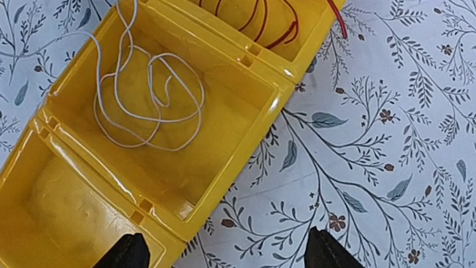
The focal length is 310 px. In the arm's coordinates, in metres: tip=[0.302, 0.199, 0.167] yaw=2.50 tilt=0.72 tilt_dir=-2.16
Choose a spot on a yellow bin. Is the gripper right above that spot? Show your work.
Yellow bin: at (70, 191)
Spot straight below the gripper: (234, 205)
Offset right in the picture ≈ -0.151 m
Offset up in the picture ≈ 0.007 m
Picture right, in the arm's axes = (cos(yaw), sin(yaw)) = (cos(2.50), sin(2.50)) = (-0.801, 0.598)
Picture up, in the arm's axes = (-sin(yaw), cos(yaw)) = (-0.598, -0.801)
Move = offset right × picture right + offset up × picture up = -0.151 × (-0.801, 0.598) + 0.007 × (-0.598, -0.801) = (0.117, -0.096) m
Target = tip + move = (0.302, 0.199) + (0.117, -0.096) = (0.419, 0.103) m
Distance to move = √(0.117² + (-0.096)²) = 0.151 m
Lined up (within 0.02 m)? 0.151 ≥ 0.02, so no
